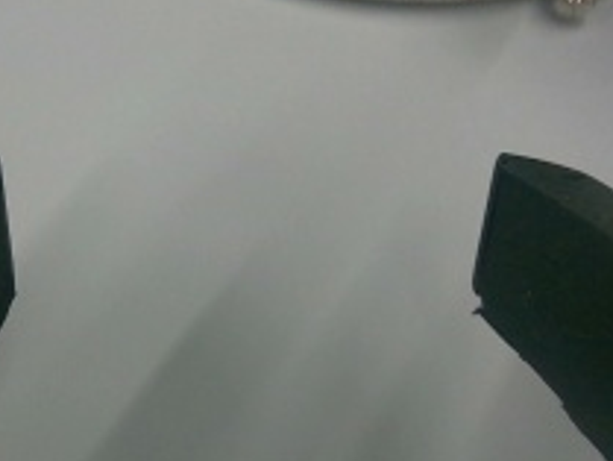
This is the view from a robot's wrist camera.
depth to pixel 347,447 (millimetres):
119
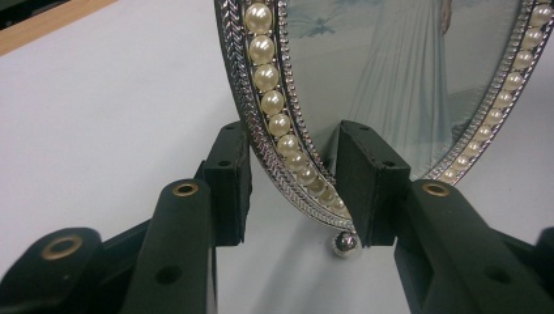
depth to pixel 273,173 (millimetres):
95
